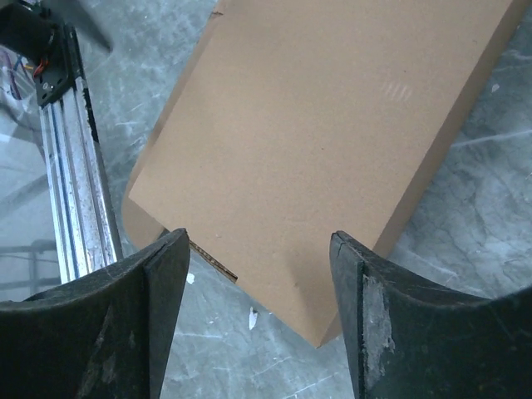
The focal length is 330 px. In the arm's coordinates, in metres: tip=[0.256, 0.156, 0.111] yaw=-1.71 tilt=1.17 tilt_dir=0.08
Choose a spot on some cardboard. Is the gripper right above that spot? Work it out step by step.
Cardboard: pixel (318, 112)
Going straight down, the gripper lands at: (298, 241)
Error right in the image ≈ 0.015 m
Error up in the image ≈ 0.076 m
Image right, in the arm's axes = (cos(yaw), sin(yaw)) = (cos(-1.71), sin(-1.71)) = (-0.139, -0.990)
Image up, in the arm's axes = (-sin(yaw), cos(yaw)) = (0.990, -0.139)
Move = error right × image right + error up × image up = 0.015 × (-0.139, -0.990) + 0.076 × (0.990, -0.139) = (0.073, -0.025) m
New position = tip + move = (0.256, 0.156) + (0.073, -0.025) = (0.329, 0.131) m
Distance to move = √(0.073² + (-0.025)²) = 0.077 m
Lined up (within 0.02 m)? 0.077 ≥ 0.02, so no
